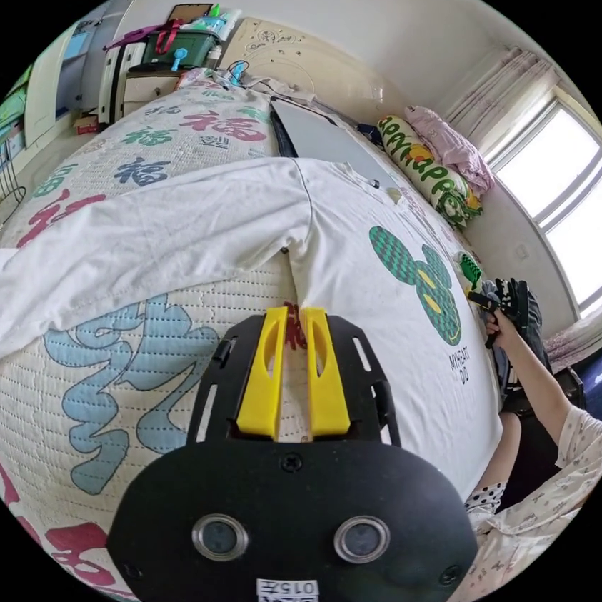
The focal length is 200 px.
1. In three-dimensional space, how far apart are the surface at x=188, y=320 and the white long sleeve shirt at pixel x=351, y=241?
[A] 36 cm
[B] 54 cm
A
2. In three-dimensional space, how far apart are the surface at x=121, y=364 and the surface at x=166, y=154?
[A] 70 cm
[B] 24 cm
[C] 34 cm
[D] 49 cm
D
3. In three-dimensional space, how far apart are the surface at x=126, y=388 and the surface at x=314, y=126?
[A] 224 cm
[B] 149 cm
B
